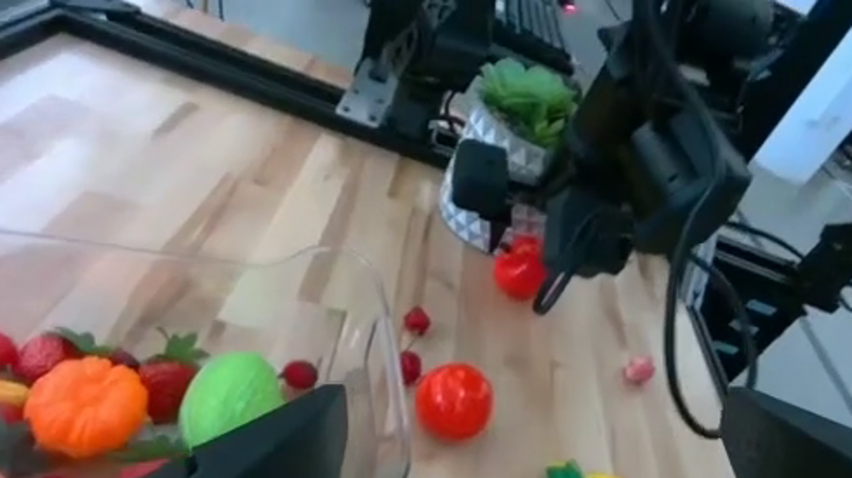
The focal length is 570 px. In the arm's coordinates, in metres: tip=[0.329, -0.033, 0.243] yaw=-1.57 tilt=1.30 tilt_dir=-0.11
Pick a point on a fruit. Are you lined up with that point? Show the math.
Fruit: pixel (520, 268)
Spot straight below the gripper: below the image
Offset right in the image ~ 0.092 m
Offset up in the image ~ 0.362 m
Image right, in the arm's axes = (cos(yaw), sin(yaw)) = (cos(-1.57), sin(-1.57)) = (0.001, -1.000)
Image up, in the arm's axes = (-sin(yaw), cos(yaw)) = (1.000, 0.001)
Move = offset right * image right + offset up * image up = 0.092 * (0.001, -1.000) + 0.362 * (1.000, 0.001) = (0.362, -0.092) m
Target = tip + move = (0.329, -0.033) + (0.362, -0.092) = (0.691, -0.125) m
Length of the move = sqrt(0.362**2 + (-0.092)**2) = 0.374 m
Lined up (within 0.02 m)? 0.374 >= 0.02, so no
